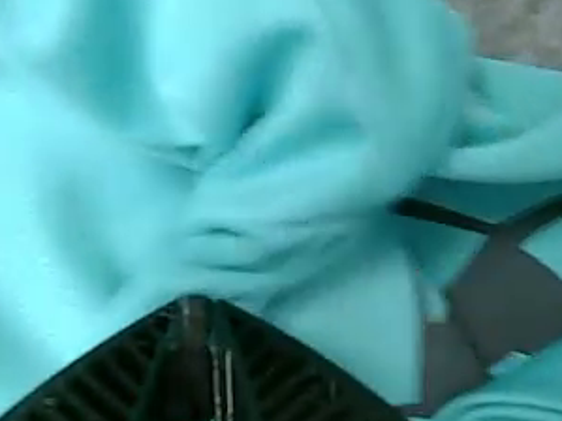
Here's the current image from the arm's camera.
the surface at (202, 401) camera distance: 119mm
distance from camera to the teal shirt seen at (42, 83): 130mm
the surface at (497, 96) depth from viewpoint: 132mm
dist the surface at (401, 136) to the teal shirt seen at (42, 83): 55mm
direct distance the surface at (431, 62)–the surface at (202, 401): 58mm
